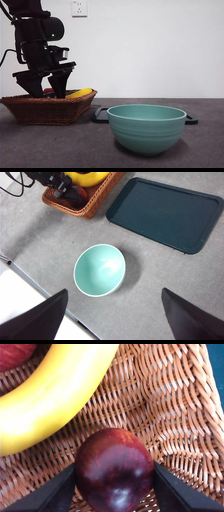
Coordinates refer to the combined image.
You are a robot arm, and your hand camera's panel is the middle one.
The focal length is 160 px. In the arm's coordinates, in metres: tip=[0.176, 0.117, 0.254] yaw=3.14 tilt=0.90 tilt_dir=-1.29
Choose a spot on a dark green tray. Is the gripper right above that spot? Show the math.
Dark green tray: pixel (168, 214)
Spot straight below the gripper: (152, 321)
Offset right in the picture: about 0.065 m
Offset up in the picture: about 0.250 m
Picture right, in the arm's axes = (cos(yaw), sin(yaw)) = (cos(3.14), sin(3.14)) = (-1.000, 0.002)
Picture up, in the arm's axes = (-sin(yaw), cos(yaw)) = (-0.002, -1.000)
Move = offset right * picture right + offset up * picture up = 0.065 * (-1.000, 0.002) + 0.250 * (-0.002, -1.000) = (-0.066, -0.250) m
Target = tip + move = (0.176, 0.117) + (-0.066, -0.250) = (0.110, -0.133) m
Distance to move = sqrt((-0.066)^2 + (-0.250)^2) = 0.259 m
Lined up (within 0.02 m)? 0.259 >= 0.02, so no
